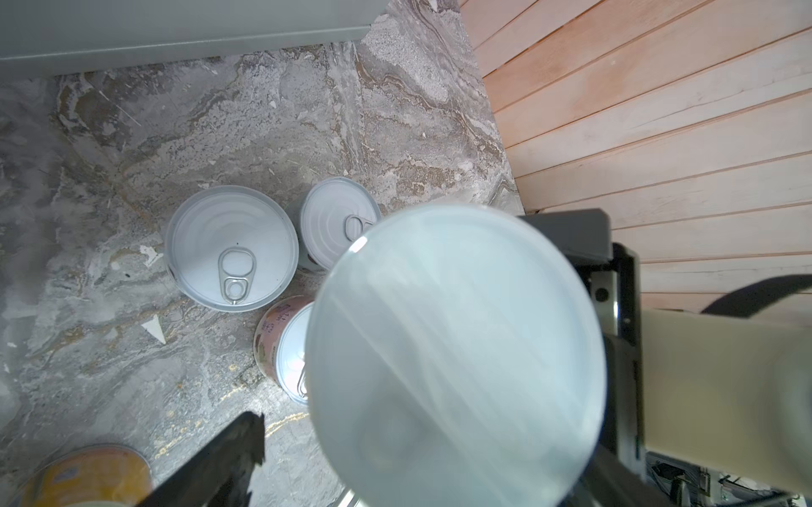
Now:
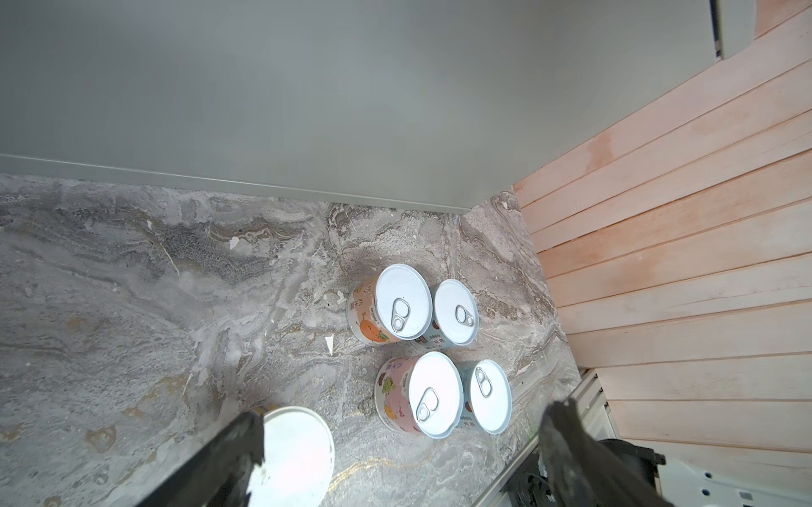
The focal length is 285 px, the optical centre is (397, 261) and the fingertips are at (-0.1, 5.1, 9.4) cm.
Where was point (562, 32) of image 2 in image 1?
out of view
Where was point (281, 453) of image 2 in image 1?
out of view
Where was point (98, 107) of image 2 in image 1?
out of view
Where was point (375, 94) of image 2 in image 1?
out of view
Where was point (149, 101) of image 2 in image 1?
out of view
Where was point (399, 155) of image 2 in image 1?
out of view
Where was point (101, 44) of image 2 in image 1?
out of view
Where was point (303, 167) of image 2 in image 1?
out of view
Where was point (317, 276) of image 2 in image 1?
[81, 236]
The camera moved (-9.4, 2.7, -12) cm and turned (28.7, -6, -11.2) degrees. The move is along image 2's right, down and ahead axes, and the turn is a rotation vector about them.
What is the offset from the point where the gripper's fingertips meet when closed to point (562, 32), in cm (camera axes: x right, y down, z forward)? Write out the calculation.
Same point in image 1: out of view, so can't triangulate
Depth by eye ≈ 20.4 cm
Right of the camera ≈ 11.8 cm
Down from the camera ≈ -15.4 cm
From the fingertips = (right, down, depth) − fingertips = (11.8, -15.4, 20.4) − (-0.1, 5.1, 9.4) = (11.9, -20.5, 11.0) cm
Is that point where the fingertips would close? no
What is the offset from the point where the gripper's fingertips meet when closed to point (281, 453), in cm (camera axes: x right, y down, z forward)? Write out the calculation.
Same point in image 1: out of view, so can't triangulate
Depth by eye ≈ 18.1 cm
Right of the camera ≈ -7.3 cm
Down from the camera ≈ 11.4 cm
From the fingertips = (right, down, depth) − fingertips = (-7.3, 11.4, 18.1) − (-0.1, 5.1, 9.4) = (-7.2, 6.3, 8.7) cm
Is that point where the fingertips would close? no
